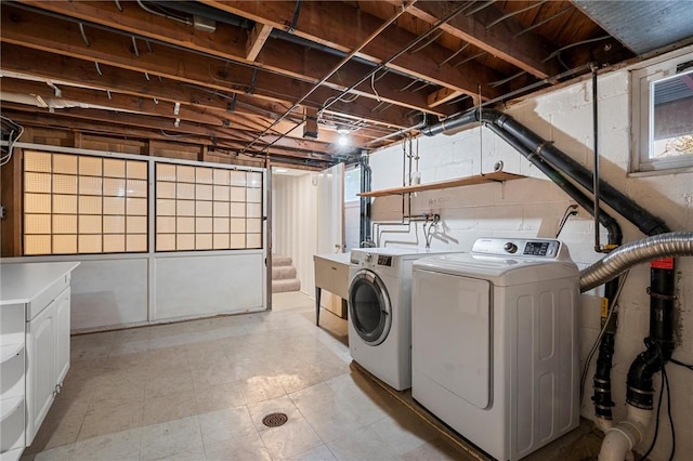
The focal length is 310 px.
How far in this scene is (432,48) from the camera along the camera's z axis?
2141 mm

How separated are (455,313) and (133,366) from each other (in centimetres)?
279

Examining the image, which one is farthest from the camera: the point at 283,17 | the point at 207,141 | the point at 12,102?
the point at 207,141

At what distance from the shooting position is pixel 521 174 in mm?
2404

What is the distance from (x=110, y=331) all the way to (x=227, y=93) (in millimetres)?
3047

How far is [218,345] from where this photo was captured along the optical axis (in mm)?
3271

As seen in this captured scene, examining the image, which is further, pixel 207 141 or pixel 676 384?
pixel 207 141

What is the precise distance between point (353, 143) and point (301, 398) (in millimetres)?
2917

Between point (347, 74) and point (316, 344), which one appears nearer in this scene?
point (347, 74)

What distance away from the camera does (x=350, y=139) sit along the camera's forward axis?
386 centimetres

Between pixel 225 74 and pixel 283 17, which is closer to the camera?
pixel 283 17

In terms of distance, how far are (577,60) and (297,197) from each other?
4.76m

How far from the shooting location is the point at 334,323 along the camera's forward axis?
4.02 meters

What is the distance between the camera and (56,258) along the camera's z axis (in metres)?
3.42

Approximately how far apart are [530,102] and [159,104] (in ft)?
10.6

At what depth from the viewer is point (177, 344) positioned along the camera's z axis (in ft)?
10.8

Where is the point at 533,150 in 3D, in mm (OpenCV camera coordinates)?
(1336, -569, 2244)

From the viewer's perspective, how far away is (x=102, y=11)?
156 centimetres

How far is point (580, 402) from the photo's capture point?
2053 millimetres

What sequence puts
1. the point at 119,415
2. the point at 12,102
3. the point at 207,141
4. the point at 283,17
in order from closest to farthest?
the point at 283,17 < the point at 119,415 < the point at 12,102 < the point at 207,141

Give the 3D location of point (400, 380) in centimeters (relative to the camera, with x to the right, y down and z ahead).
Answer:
(39, 109, 227)

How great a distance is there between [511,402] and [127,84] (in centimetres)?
329

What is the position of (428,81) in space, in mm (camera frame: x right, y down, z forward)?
(611, -1114, 2348)
